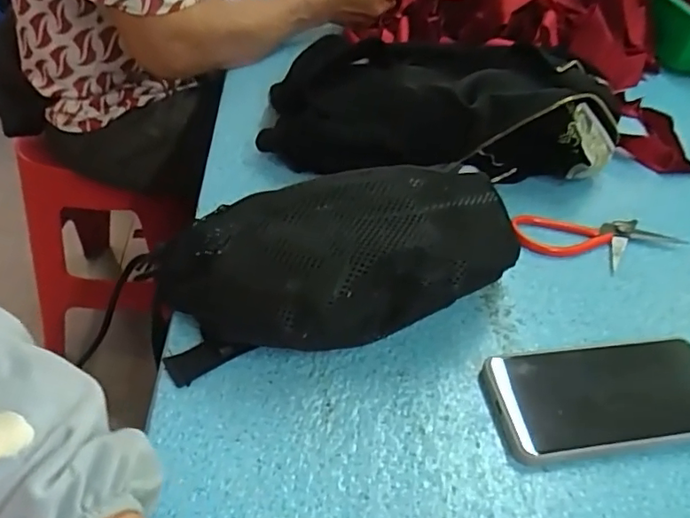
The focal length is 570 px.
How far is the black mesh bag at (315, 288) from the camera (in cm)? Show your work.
Endpoints: (156, 302), (509, 222)
Physical size ≈ 25.6 cm
Size in pixels = √((509 − 156)² + (302 − 222)²) = 362 px
Distance = focal length × physical size ÷ size in pixels = 570 × 25.6 ÷ 362 = 40.3 cm
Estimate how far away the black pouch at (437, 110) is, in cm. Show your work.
Endpoints: (268, 99), (619, 117)
Physical size ≈ 35.6 cm
Size in pixels = √((619 − 268)² + (117 − 99)²) = 351 px
Distance = focal length × physical size ÷ size in pixels = 570 × 35.6 ÷ 351 = 57.8 cm
